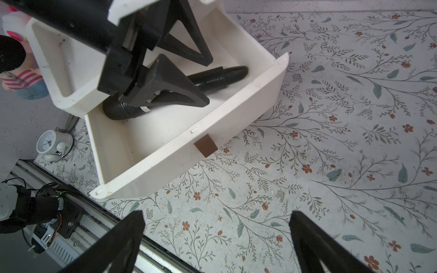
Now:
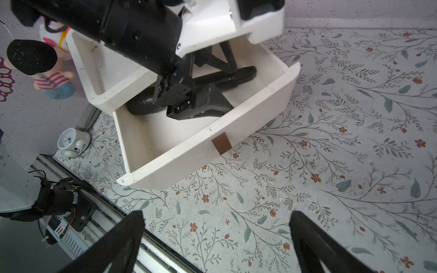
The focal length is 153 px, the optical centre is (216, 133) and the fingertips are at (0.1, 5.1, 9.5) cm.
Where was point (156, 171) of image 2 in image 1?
[133, 181]
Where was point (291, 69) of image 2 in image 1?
[278, 62]
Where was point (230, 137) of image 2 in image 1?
[215, 139]
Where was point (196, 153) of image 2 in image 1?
[178, 158]
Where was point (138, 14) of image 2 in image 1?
out of view
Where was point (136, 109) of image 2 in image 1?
[114, 113]
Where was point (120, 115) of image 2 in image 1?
[94, 120]
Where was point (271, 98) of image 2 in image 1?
[257, 94]
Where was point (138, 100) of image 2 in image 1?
[115, 103]
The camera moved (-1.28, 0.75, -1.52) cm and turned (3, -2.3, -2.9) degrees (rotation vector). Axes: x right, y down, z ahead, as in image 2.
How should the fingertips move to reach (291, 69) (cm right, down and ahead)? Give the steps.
Match in image 1: (278, 62)
Lens distortion: small
With the camera's turn undone = (278, 62) rotated by (-3, 2.3, 2.9) degrees = (287, 74)
Disparity in y = 74 - 69 = 5 px, too small to triangulate
Estimated depth ≈ 18.7 cm
Right of the camera ≈ 9.1 cm
Down from the camera ≈ -7.3 cm
Offset = (right, down, depth) - fingertips = (9.1, -7.3, 18.7) - (0.1, 5.1, 9.5) = (9.0, -12.4, 9.2) cm
Would closing now pinch that exact spot? no
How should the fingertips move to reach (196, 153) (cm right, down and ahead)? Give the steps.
Match in image 1: (178, 158)
Lens distortion: small
With the camera's turn undone = (178, 158) rotated by (-3, 2.3, 2.9) degrees = (183, 164)
Disparity in x = 183 - 196 = -13 px
Pixels from centre = 183 - 216 = -33 px
Depth = (focal length * move right - pixels from centre * move ahead) / disparity = (153 * (-1.28) - (-33) * (-1.52)) / (-13) = (-195.84 - 50.16) / (-13) = -246 / (-13) = 18.9 cm
Right of the camera ≈ -2.4 cm
Down from the camera ≈ 2.3 cm
Offset = (right, down, depth) - fingertips = (-2.4, 2.3, 18.9) - (0.1, 5.1, 9.5) = (-2.5, -2.8, 9.4) cm
Would closing now pinch that exact spot? no
